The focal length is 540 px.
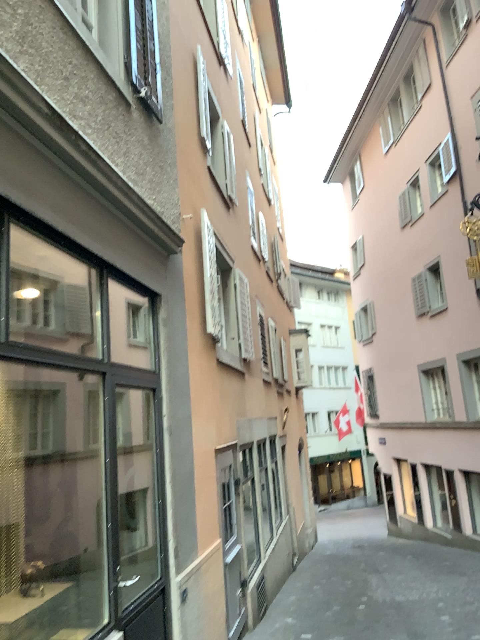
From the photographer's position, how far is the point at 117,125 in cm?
394

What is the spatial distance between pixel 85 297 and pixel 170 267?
1.45 metres

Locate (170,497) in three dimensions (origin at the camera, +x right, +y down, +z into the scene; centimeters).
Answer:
(-57, 144, 432)

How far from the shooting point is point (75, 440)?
188 inches

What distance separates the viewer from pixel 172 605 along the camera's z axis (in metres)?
4.05

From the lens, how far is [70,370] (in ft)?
9.78

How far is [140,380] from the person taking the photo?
3.92m

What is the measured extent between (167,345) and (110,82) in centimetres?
214

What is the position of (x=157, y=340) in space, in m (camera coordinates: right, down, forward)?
(-0.72, 0.19, 4.61)

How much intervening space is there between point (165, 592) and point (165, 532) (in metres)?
0.43

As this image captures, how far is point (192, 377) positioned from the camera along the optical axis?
4.82m

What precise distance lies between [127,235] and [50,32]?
139cm

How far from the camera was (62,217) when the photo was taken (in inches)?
119

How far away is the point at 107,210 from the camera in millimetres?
3625

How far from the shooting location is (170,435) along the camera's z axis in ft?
14.9

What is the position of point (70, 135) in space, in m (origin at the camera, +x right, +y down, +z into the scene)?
(-0.93, -0.99, 2.91)
